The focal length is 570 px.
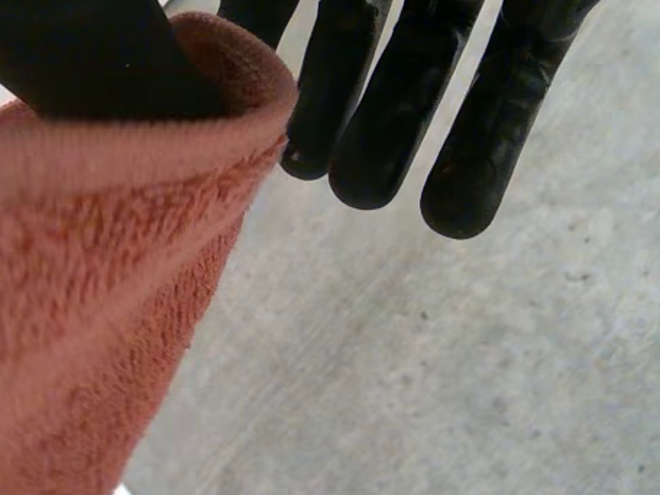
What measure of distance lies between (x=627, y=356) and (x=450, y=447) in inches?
8.40

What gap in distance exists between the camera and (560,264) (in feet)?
2.22

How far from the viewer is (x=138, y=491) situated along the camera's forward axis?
2.436ft

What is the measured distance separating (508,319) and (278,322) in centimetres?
28.1

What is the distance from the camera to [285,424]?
2.348 feet

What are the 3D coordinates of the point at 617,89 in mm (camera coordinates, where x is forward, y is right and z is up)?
(707, 346, 192)

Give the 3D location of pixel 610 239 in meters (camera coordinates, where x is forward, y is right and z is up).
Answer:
(0.671, 0.316, 0.010)

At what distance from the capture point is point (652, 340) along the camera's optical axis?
63.8 centimetres

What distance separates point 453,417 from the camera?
2.197ft

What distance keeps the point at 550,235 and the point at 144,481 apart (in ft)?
1.96

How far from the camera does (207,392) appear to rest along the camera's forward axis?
0.75 m

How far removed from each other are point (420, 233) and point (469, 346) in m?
0.15

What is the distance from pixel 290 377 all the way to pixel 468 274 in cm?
25.4

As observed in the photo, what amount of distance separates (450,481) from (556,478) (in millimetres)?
109

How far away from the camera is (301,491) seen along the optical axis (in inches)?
27.26

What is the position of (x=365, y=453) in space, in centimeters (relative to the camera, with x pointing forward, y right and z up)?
(68.4, 4.0, -24.1)

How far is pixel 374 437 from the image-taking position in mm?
686

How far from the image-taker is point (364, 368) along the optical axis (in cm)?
70.7
